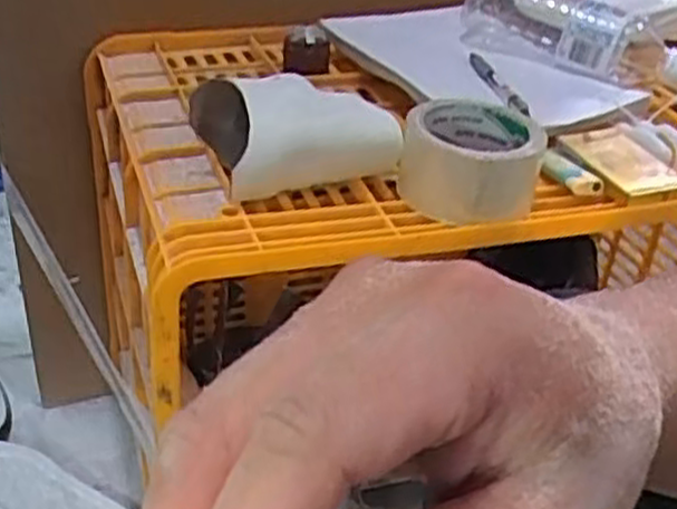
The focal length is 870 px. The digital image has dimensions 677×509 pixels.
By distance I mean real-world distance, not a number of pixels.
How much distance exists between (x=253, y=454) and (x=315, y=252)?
0.43m

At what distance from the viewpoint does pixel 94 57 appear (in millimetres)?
819

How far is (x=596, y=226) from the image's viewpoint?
2.087 ft

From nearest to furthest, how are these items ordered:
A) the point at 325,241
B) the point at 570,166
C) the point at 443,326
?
the point at 443,326 → the point at 325,241 → the point at 570,166

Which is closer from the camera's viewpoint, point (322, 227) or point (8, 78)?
point (322, 227)

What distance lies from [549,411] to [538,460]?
0.01 metres

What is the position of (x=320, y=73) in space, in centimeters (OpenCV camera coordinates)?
(-1.7, -17.1, 82.7)

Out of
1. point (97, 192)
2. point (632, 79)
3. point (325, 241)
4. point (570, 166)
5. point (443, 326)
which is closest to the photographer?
point (443, 326)

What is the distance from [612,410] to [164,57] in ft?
2.48

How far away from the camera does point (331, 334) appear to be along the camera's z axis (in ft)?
0.55

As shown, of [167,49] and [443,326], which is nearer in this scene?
[443,326]

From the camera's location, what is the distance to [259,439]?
148 millimetres

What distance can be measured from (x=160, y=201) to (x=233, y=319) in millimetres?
502

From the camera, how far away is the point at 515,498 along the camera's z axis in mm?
171

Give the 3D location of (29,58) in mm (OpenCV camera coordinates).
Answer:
(-309, -196, 865)

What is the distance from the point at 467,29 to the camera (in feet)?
2.97

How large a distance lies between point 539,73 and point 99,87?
0.42 m

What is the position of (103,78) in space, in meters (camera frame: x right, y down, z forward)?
(-0.230, -0.172, 0.847)

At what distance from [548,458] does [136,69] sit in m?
0.74

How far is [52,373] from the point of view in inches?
41.65

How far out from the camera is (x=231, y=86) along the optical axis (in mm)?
604

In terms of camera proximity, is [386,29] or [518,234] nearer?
[518,234]

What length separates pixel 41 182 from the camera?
99.2cm
